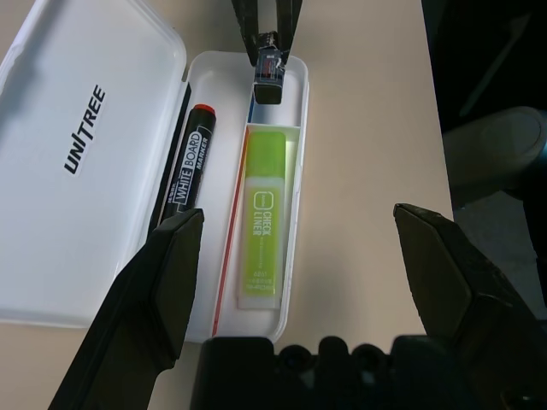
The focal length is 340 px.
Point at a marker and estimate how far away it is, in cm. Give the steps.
Position in the image: (185, 181)
Edge pixels: (176, 160), (203, 168)
Apparent size = sqrt((203 - 176)^2 + (168 - 160)^2) = 28 px
Actual size: about 1.7 cm
Depth = focal length * actual size / apparent size = 340 * 1.7 / 28 = 20.6 cm
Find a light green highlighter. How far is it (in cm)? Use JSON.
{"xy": [261, 264], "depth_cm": 19.1}
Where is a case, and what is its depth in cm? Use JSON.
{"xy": [73, 226], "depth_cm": 16.4}
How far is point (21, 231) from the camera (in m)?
0.14
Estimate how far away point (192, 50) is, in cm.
26.6
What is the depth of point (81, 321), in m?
0.16
